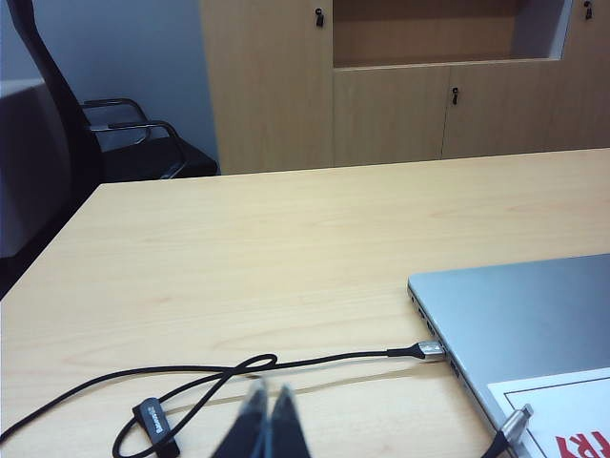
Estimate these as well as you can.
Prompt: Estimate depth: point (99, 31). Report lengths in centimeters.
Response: 203.5 centimeters

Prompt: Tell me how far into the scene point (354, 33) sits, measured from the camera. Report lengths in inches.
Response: 86.2 inches

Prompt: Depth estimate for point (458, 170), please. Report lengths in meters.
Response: 0.705 meters

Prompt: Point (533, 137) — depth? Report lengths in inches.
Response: 81.9 inches

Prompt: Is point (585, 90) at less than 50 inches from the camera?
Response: no

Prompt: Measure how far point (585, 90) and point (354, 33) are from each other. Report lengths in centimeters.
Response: 112.2 centimeters

